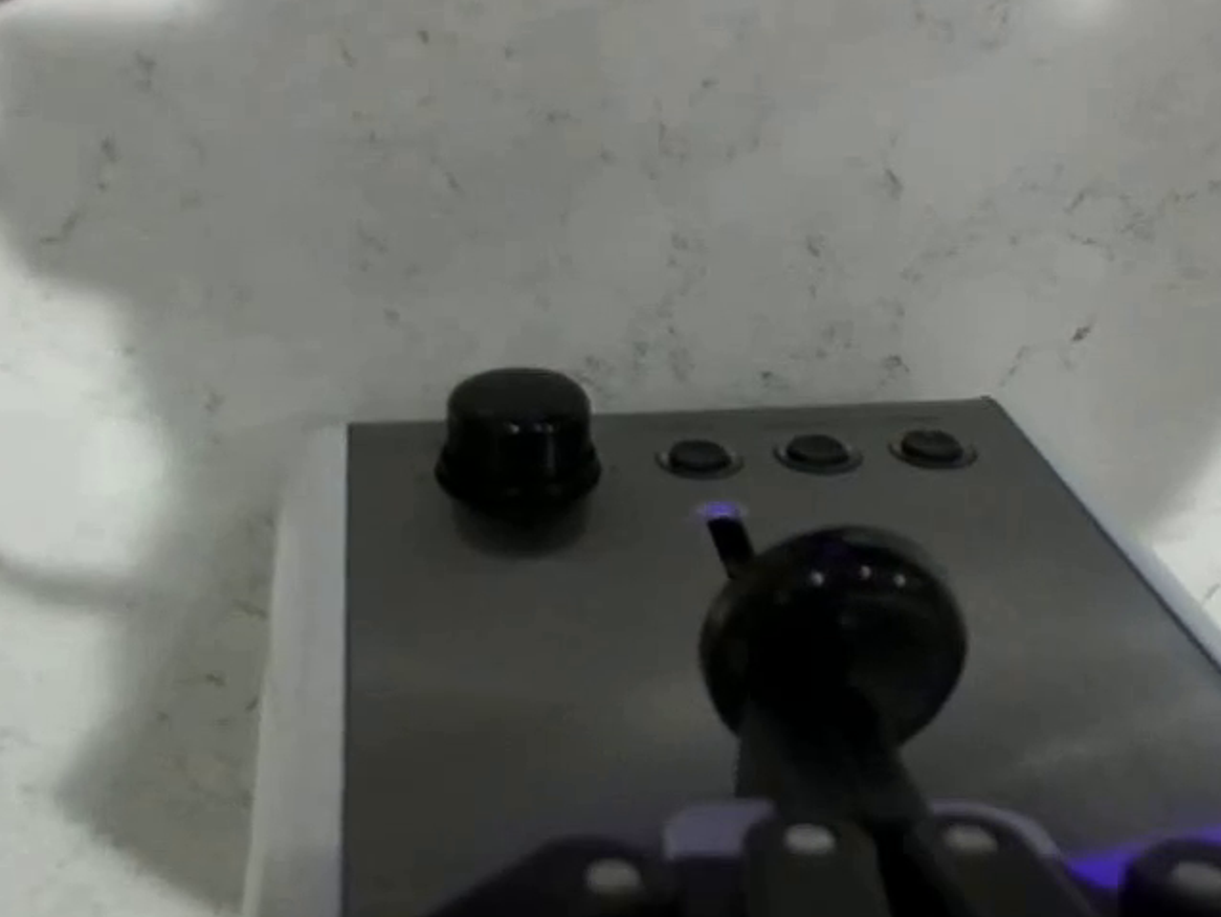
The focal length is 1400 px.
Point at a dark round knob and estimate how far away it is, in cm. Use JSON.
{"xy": [513, 468], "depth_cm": 23.7}
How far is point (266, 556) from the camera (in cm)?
31.0
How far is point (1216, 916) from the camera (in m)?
0.115
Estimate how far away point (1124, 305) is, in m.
0.304
